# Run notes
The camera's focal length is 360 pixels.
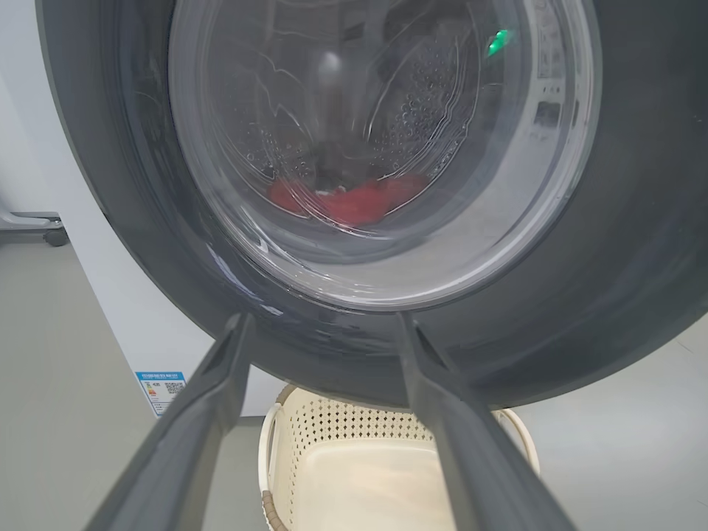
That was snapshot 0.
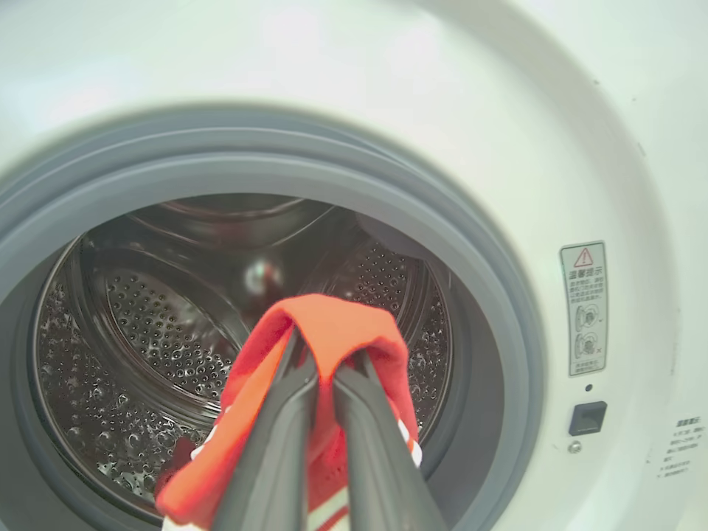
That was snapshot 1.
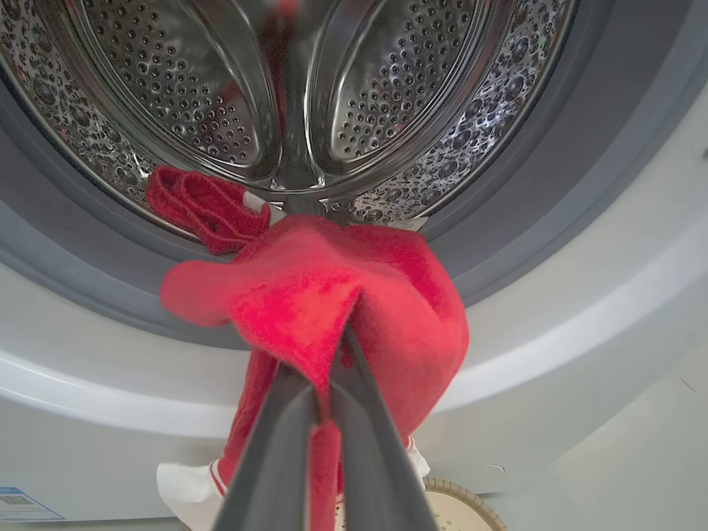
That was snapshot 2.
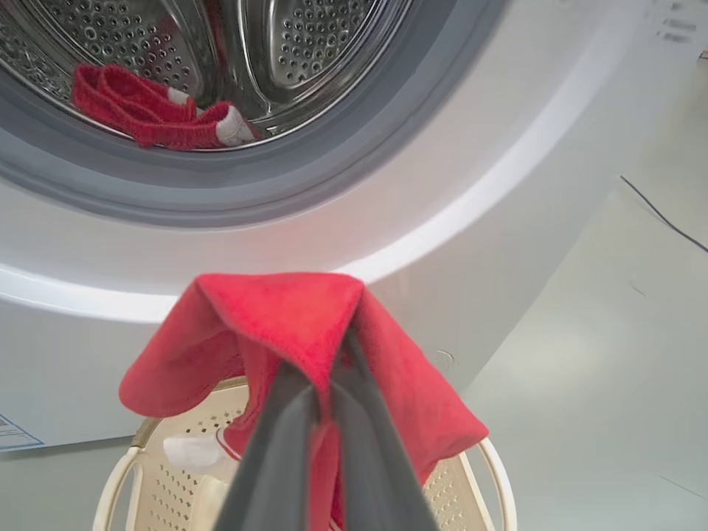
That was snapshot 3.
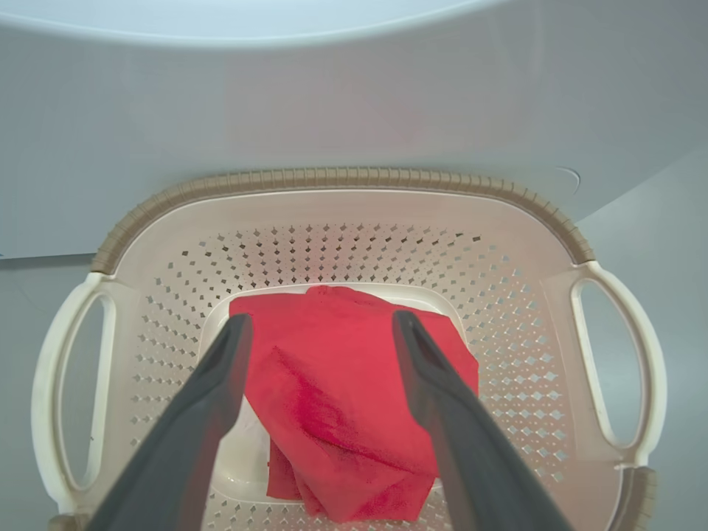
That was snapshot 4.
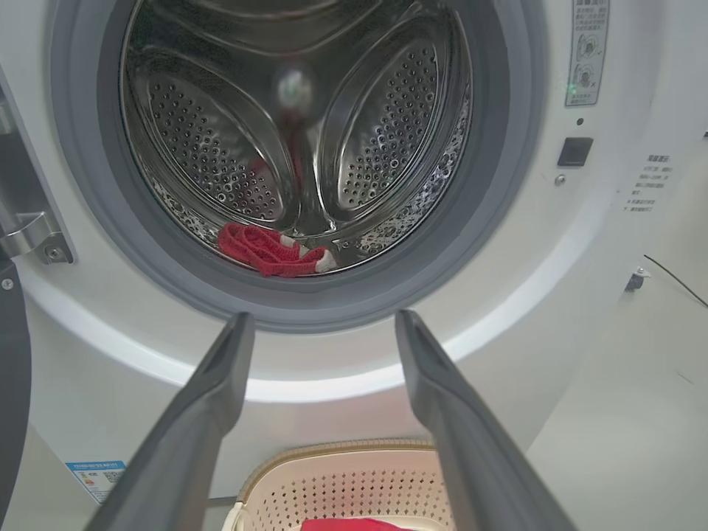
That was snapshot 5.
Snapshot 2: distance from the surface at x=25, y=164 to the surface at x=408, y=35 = 37.0 centimeters
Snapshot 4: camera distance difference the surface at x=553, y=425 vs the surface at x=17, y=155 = 3.9 centimeters
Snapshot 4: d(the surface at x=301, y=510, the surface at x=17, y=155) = 26.3 centimeters
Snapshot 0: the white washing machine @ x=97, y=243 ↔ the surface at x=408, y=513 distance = 48.0 centimeters
